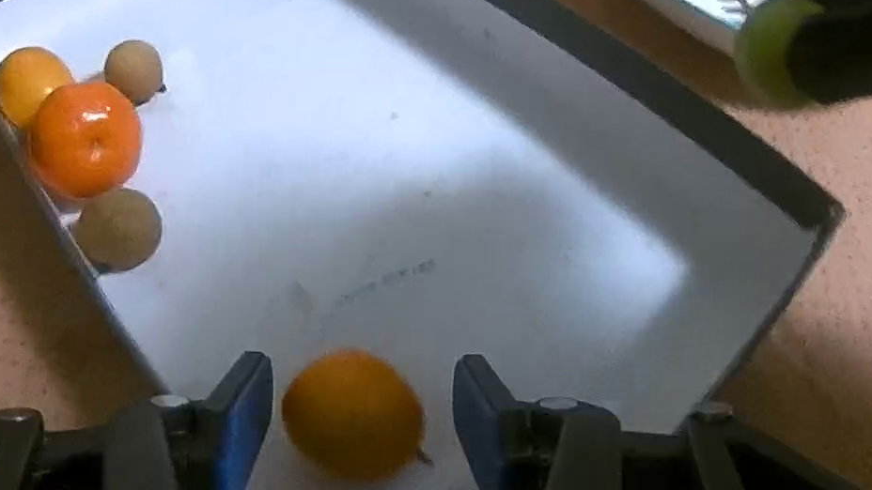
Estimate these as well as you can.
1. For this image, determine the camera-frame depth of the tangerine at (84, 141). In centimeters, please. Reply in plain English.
From where the picture was taken, the tangerine at (84, 141) is about 21.0 centimeters away.
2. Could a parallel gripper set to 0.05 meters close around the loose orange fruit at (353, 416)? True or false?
True
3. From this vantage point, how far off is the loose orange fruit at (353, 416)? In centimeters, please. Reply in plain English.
From the lens, the loose orange fruit at (353, 416) is about 14.9 centimeters away.
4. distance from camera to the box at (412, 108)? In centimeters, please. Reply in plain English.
The distance from the camera to the box at (412, 108) is 25.5 centimeters.
